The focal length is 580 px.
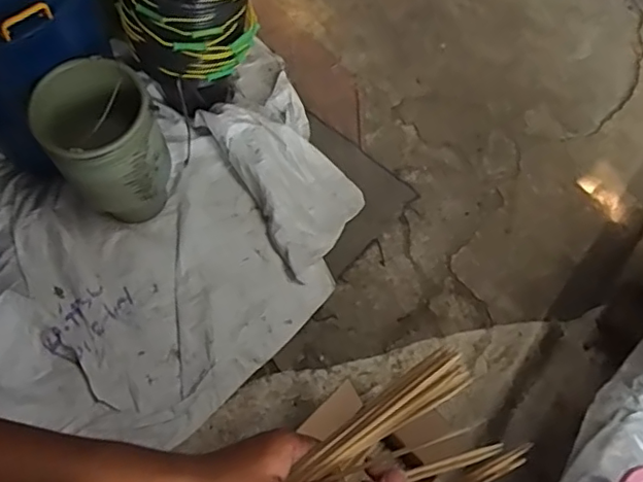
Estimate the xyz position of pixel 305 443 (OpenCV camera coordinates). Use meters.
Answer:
(-0.013, 0.161, 0.462)

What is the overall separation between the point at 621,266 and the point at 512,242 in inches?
11.46

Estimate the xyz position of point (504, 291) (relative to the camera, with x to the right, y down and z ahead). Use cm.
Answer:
(46.7, 13.0, 149.7)

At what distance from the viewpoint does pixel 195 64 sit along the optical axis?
53.57 inches

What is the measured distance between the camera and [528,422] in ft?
4.569

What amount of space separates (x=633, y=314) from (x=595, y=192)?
36.0 centimetres

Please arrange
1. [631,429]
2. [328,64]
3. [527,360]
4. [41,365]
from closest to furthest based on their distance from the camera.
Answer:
1. [631,429]
2. [41,365]
3. [527,360]
4. [328,64]

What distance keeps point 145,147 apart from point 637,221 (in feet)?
4.276

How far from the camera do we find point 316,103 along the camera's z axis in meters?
1.639

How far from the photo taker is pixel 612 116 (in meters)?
1.754

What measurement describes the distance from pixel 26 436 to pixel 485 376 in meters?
1.174

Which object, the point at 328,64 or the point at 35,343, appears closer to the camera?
the point at 35,343

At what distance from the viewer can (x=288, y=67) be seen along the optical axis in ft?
5.458

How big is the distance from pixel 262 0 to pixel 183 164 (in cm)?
60.6

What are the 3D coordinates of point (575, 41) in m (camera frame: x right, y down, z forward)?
(0.798, -0.627, 1.848)

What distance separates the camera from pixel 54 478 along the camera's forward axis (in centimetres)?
41.2

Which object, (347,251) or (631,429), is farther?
(347,251)

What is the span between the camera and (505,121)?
5.572ft

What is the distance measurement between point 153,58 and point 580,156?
119.6cm

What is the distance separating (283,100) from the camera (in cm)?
161.5

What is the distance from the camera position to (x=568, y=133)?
5.576 ft

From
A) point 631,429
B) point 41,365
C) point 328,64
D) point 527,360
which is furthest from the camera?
point 328,64

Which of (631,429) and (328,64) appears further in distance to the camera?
(328,64)
